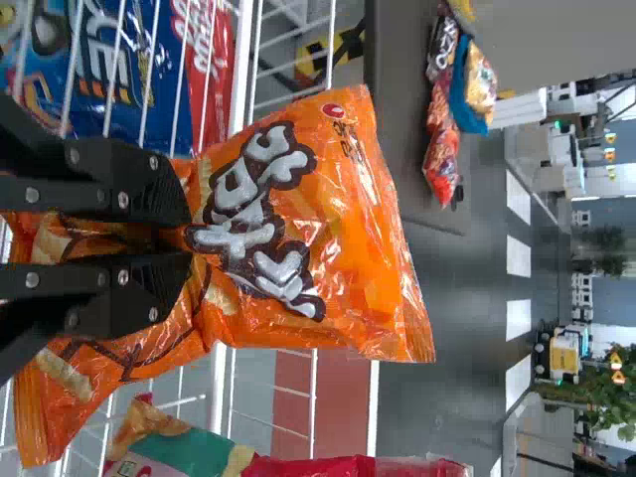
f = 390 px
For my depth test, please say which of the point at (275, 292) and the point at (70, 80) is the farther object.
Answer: point at (70, 80)
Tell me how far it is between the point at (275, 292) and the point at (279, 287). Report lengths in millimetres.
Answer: 3
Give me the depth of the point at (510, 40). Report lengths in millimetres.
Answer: 1504
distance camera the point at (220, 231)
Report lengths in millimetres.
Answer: 181
